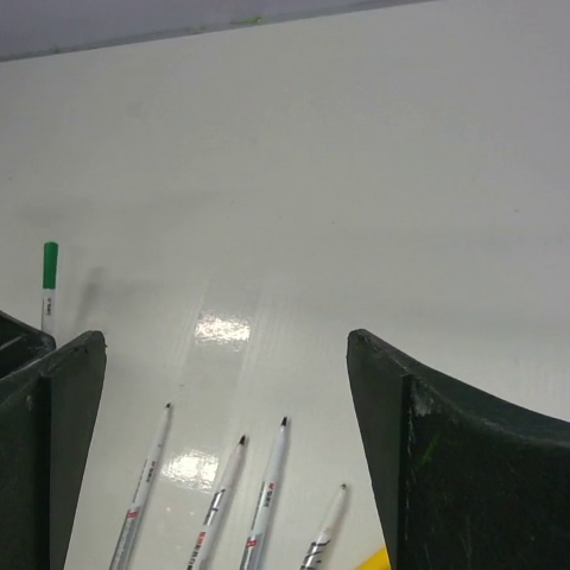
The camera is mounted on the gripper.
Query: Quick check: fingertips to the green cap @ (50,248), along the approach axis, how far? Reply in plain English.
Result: 213mm from the fingertips.
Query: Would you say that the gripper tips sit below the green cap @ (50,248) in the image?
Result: Yes.
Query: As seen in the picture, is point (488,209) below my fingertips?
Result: No.
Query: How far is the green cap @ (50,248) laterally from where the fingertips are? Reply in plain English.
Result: That's 160mm left.
